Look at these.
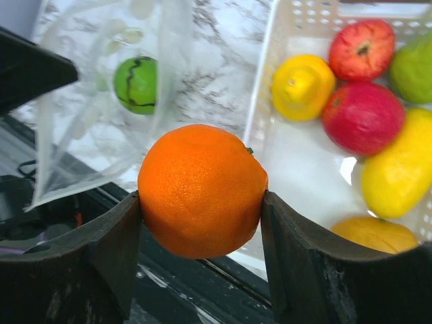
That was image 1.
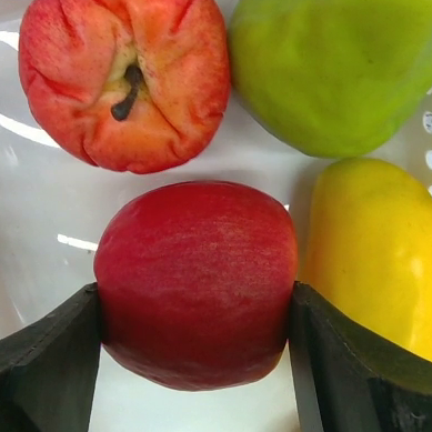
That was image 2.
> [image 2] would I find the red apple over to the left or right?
left
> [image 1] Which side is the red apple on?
right
